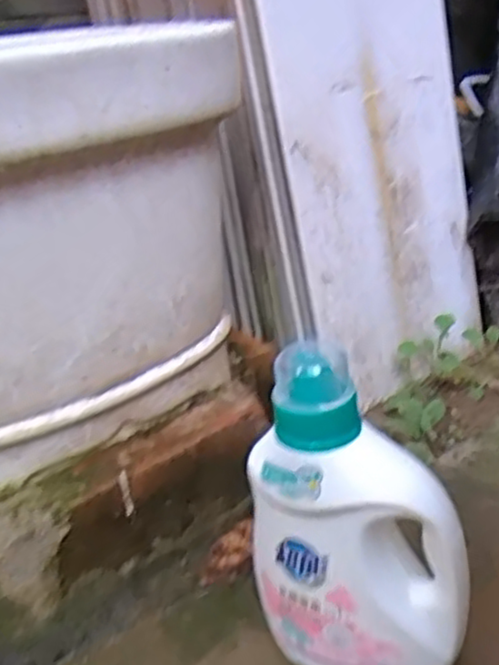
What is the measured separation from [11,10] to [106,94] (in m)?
0.46

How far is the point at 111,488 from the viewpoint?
1.854ft

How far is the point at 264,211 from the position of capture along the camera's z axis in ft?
2.66

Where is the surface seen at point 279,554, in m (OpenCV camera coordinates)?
(0.021, 0.150, 0.471)

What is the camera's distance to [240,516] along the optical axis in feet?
2.15

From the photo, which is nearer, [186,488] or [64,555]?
[64,555]

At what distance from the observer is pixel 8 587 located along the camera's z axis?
52.9cm

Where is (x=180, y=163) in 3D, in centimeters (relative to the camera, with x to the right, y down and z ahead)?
(-5.2, -13.1, 56.6)

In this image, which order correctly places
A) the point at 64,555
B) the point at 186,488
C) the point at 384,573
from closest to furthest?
the point at 384,573 → the point at 64,555 → the point at 186,488

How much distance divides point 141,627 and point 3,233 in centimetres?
32.0

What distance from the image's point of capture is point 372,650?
461 mm

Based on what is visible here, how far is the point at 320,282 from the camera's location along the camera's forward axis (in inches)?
31.79

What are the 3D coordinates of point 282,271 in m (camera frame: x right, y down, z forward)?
(0.039, -0.070, 0.829)

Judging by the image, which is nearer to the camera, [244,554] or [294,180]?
[244,554]

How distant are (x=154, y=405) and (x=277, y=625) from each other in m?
0.22

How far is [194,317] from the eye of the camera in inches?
24.93

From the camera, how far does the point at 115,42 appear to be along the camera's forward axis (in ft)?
1.60

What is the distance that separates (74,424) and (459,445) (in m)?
0.40

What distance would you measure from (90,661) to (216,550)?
139mm

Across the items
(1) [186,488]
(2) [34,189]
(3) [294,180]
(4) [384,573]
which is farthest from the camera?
(3) [294,180]

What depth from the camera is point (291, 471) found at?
1.414 ft

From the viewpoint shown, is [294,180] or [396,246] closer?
[294,180]

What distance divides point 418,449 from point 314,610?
12.41 inches
